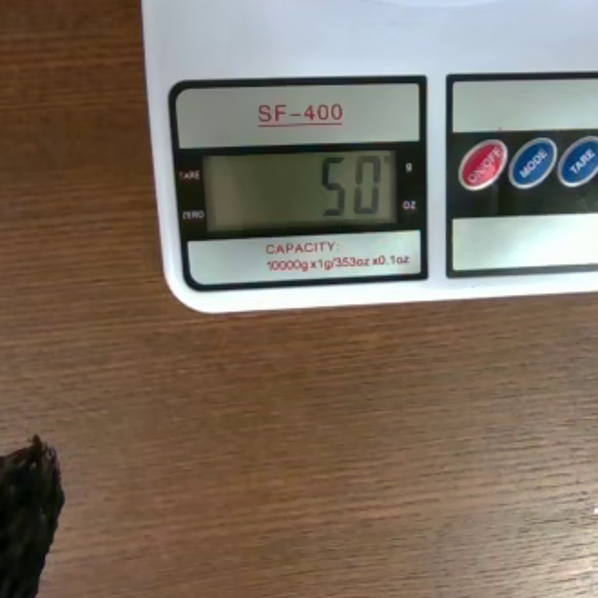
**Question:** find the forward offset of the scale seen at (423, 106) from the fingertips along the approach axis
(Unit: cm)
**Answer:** Looks like 9.4 centimeters.

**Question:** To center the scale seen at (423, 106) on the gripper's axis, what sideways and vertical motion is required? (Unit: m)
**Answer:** Move the gripper 0.022 meters to the right and 0.044 meters up.

